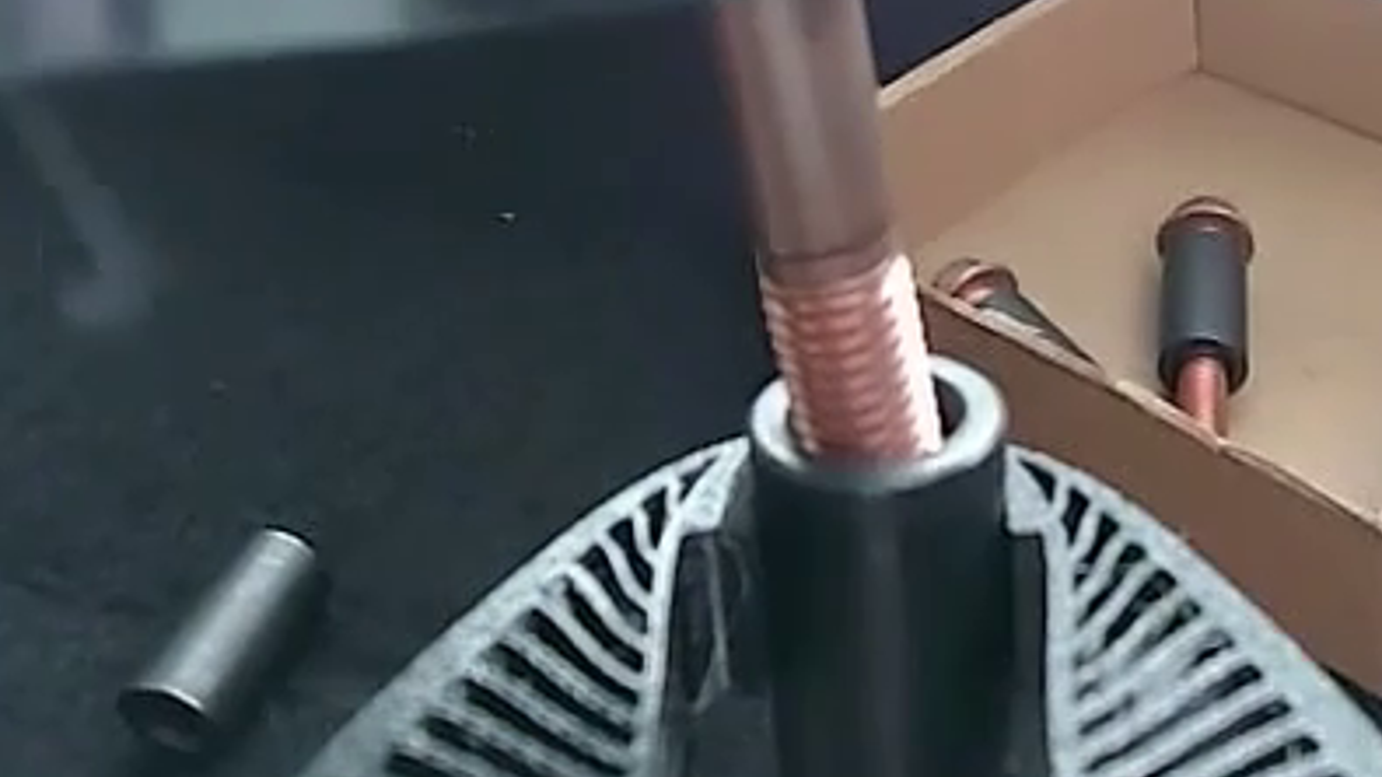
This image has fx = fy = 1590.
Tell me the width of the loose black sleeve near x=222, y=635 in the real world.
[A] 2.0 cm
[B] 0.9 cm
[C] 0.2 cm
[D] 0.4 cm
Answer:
A
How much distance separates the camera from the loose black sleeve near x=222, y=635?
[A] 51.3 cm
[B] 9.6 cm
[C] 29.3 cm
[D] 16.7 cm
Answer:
C
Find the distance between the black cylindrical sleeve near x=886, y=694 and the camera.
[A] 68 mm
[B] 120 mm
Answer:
B
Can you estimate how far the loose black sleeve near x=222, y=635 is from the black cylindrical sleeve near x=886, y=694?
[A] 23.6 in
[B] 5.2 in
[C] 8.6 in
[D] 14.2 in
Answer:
C
